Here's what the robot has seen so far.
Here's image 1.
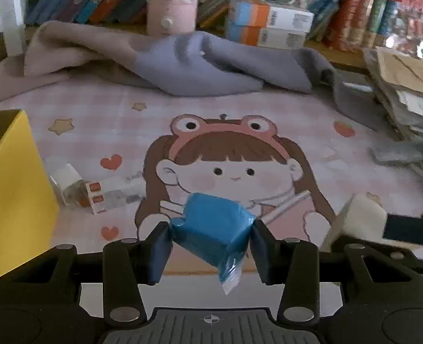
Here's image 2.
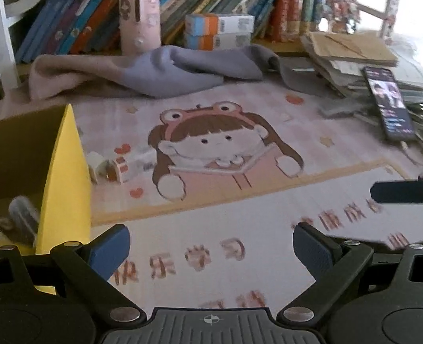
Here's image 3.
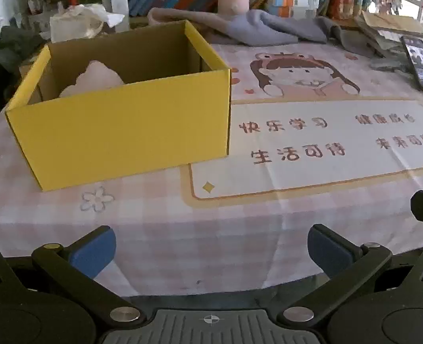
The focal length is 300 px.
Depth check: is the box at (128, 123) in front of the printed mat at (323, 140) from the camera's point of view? yep
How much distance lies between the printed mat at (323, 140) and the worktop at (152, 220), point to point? 258 millimeters
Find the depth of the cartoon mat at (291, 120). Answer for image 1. 416 millimeters
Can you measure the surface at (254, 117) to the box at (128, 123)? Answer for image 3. 212 millimeters
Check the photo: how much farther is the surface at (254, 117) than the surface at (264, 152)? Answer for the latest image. 59 millimeters
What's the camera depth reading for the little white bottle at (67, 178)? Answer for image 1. 262 millimeters
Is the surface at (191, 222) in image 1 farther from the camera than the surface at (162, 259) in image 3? nope
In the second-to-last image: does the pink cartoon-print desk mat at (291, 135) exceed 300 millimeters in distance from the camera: yep
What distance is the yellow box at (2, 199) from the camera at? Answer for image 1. 158 millimeters
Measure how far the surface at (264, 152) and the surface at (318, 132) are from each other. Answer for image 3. 98 millimeters
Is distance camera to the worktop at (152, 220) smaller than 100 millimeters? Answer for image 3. nope
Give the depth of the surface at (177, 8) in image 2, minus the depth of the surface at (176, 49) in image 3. 140 millimeters
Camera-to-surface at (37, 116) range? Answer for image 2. 269 millimeters
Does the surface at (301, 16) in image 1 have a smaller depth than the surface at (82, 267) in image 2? nope
